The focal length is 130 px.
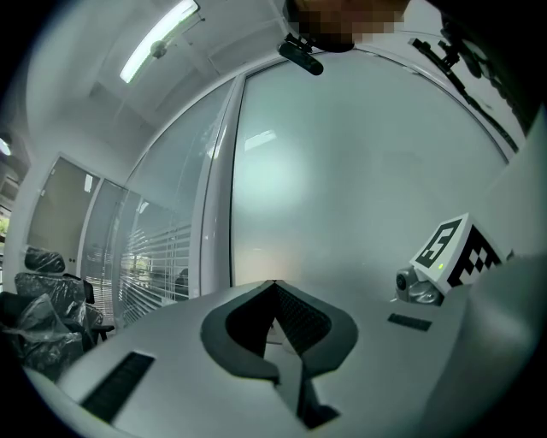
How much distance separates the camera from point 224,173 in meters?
0.271
